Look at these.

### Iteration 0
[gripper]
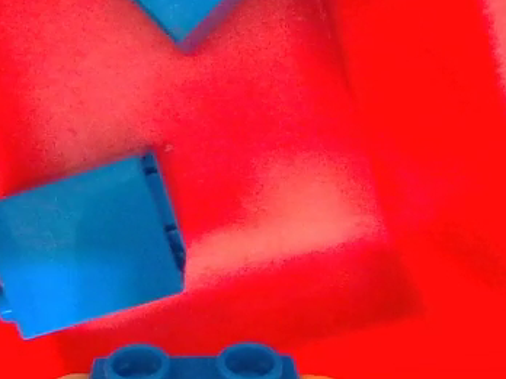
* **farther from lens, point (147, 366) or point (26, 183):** point (26, 183)
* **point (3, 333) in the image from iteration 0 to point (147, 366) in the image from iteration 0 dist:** 6.9 centimeters

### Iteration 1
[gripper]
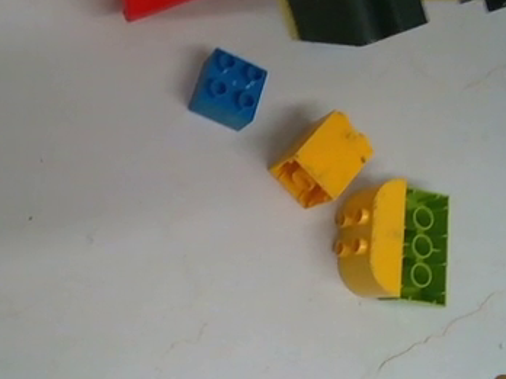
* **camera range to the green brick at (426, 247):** 32.8 centimeters

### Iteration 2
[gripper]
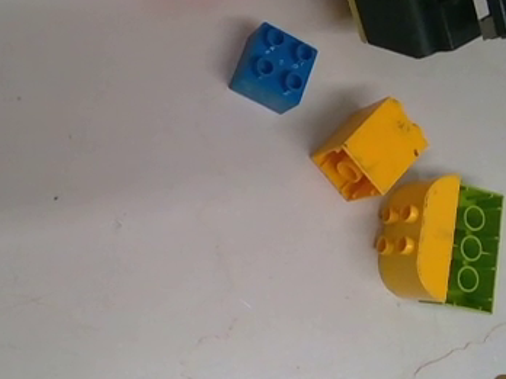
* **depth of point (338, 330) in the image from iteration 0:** 15.8 centimeters
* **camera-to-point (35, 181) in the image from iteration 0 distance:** 14.6 centimeters
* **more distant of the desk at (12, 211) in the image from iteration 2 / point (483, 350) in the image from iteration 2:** point (483, 350) in the image from iteration 2
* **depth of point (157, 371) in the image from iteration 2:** 25.7 centimeters
